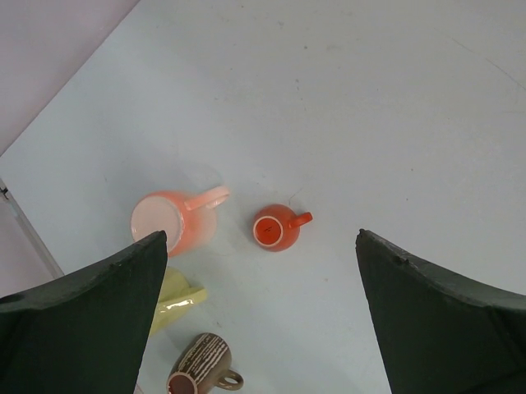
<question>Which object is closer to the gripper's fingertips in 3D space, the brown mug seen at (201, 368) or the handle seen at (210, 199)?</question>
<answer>the handle</answer>
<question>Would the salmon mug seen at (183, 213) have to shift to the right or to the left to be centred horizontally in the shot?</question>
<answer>right</answer>
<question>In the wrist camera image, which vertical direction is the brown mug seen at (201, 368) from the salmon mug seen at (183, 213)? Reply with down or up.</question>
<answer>down</answer>
